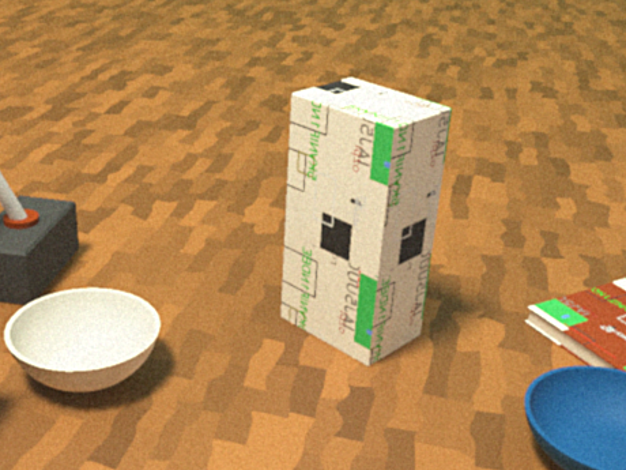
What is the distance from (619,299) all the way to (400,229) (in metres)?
0.221

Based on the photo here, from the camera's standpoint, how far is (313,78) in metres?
1.231

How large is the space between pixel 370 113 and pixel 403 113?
21 mm

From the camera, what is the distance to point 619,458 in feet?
1.731

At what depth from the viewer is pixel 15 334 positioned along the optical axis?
0.563 metres

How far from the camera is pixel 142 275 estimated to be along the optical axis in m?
0.699

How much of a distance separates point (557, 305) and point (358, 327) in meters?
0.172

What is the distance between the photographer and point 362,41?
1436mm

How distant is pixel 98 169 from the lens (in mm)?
892

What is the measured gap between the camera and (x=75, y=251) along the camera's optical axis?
28.48 inches

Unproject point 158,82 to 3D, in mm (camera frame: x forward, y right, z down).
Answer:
(1175, -211, -208)

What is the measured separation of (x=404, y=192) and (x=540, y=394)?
0.155 meters

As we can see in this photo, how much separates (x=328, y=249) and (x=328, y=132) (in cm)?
8.3

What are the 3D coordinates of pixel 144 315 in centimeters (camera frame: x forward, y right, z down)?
(59.2, -11.7, 5.6)

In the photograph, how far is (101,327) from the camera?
0.605 meters

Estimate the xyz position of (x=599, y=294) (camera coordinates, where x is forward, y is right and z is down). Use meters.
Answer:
(0.689, 0.226, 0.047)

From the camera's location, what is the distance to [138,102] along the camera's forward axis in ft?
3.585
